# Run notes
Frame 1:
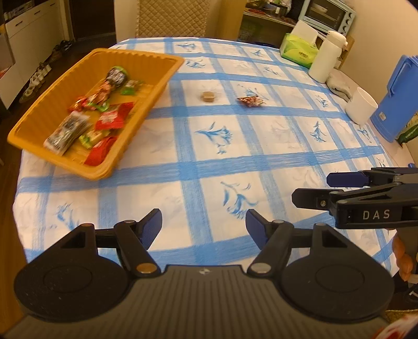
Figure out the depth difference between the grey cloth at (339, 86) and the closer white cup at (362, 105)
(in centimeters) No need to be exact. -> 10 cm
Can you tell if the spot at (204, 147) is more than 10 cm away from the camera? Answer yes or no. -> Yes
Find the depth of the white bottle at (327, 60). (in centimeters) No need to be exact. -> 44 cm
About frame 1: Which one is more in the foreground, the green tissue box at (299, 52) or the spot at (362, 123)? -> The spot at (362, 123)
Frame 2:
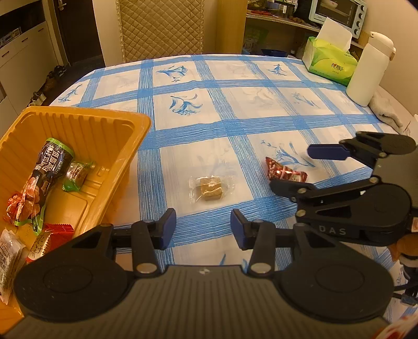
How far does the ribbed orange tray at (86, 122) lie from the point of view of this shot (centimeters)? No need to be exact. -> 17 cm
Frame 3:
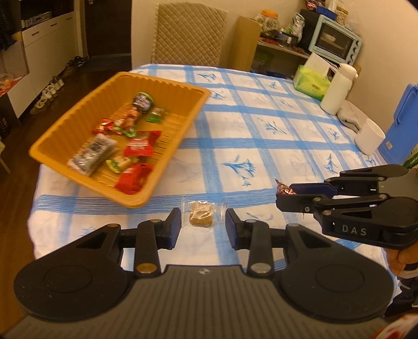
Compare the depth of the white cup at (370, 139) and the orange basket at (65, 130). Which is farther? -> The white cup
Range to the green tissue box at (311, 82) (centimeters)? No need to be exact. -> 56 cm
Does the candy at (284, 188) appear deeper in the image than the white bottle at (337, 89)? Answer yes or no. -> No
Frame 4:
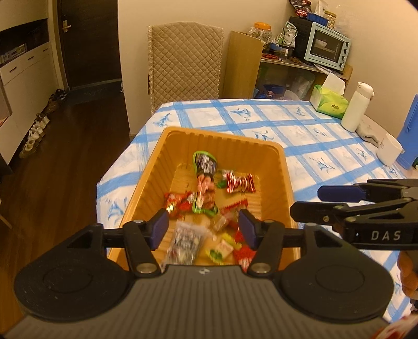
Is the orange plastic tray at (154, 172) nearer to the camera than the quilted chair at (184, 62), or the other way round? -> The orange plastic tray
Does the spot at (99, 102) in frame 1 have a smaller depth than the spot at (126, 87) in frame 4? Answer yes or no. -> Yes
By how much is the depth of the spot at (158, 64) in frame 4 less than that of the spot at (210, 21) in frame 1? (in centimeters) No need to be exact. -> 15 cm
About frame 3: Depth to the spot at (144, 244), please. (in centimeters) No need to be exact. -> 8 cm
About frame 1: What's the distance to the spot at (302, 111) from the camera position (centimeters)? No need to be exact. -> 39 cm
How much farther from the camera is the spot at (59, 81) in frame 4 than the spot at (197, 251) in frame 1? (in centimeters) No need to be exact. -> 182 cm
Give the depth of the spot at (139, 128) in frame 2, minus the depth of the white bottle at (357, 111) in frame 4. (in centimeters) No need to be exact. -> -34 cm
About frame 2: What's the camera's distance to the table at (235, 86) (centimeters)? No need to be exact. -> 31 cm
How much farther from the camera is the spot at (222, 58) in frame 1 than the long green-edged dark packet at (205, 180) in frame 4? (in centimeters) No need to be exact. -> 18 cm
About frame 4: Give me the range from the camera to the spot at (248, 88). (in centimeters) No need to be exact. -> 105 cm
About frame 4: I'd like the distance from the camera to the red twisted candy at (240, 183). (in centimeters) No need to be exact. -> 32 cm
